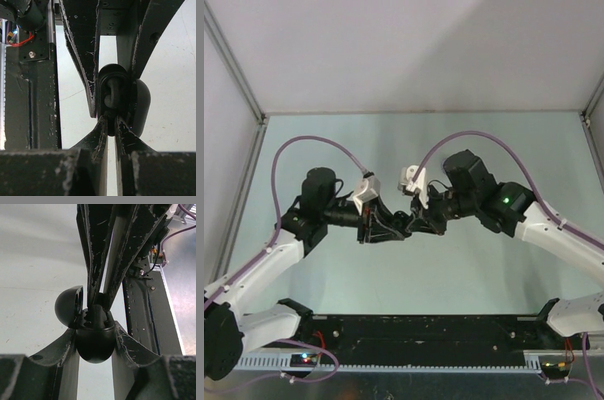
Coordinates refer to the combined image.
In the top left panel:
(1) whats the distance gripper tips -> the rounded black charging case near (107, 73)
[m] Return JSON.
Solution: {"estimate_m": 0.042}
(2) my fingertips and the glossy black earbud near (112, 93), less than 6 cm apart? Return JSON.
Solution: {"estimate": true}
